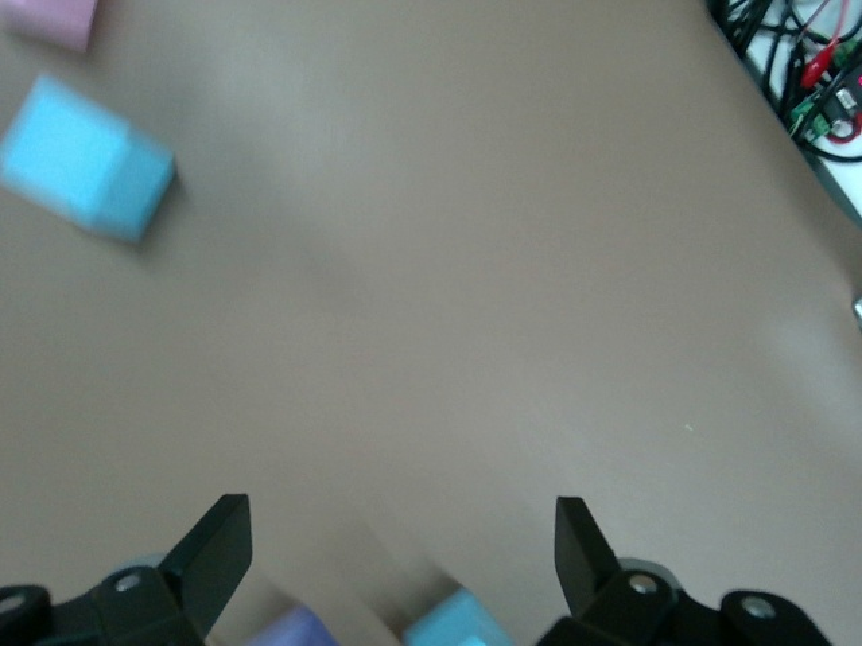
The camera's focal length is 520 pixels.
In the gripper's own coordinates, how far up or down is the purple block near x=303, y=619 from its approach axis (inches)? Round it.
down 7
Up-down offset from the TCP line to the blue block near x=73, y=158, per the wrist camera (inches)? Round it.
up 6
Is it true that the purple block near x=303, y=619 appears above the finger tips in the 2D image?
no
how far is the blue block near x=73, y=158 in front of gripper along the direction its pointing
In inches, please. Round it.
6
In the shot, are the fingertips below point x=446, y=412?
yes
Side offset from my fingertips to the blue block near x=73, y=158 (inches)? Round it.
left 8
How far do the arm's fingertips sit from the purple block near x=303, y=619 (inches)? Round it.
11
